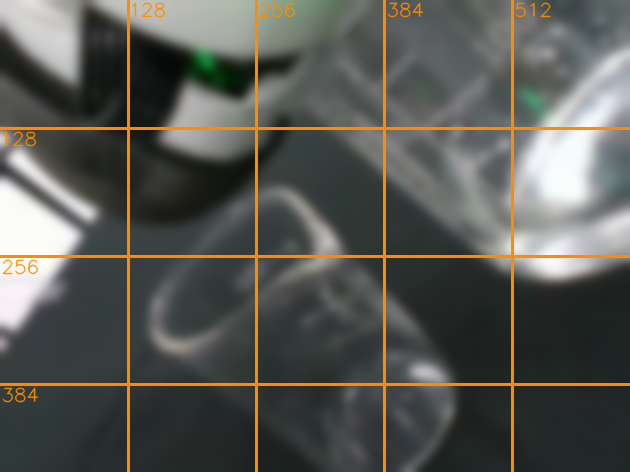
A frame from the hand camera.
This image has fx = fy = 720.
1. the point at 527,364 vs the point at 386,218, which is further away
the point at 386,218
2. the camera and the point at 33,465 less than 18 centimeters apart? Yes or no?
no
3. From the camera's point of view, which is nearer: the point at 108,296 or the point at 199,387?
The point at 199,387 sits closer.
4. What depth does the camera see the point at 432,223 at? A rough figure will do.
The point at 432,223 sits about 36 centimeters away.
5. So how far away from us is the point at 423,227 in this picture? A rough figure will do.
It's about 36 centimeters away.
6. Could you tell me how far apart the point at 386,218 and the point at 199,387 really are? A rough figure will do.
About 14 centimeters apart.
